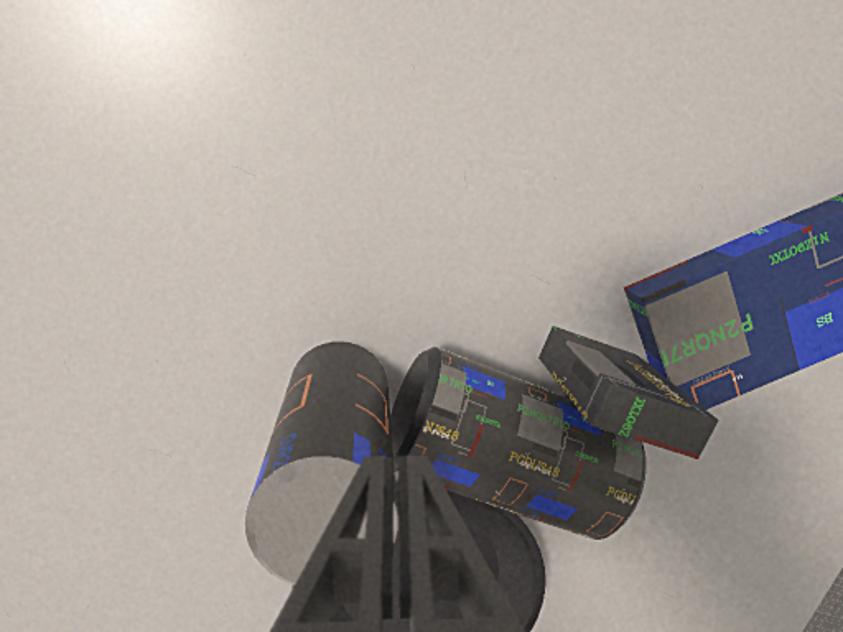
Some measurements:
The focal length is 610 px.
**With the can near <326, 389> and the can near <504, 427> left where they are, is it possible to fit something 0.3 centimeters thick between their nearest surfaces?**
Yes

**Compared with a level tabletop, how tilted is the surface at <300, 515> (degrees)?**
0°

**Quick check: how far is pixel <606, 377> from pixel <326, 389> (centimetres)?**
12.1 centimeters

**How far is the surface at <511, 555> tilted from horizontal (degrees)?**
29°

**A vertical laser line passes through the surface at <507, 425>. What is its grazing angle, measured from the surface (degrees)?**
56°

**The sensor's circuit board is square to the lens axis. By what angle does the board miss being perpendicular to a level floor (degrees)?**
73°

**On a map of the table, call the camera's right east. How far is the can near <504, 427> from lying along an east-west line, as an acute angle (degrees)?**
23°

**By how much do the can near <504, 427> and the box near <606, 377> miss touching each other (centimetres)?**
0.8 centimeters

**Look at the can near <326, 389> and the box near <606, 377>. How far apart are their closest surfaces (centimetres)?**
8.5 centimeters

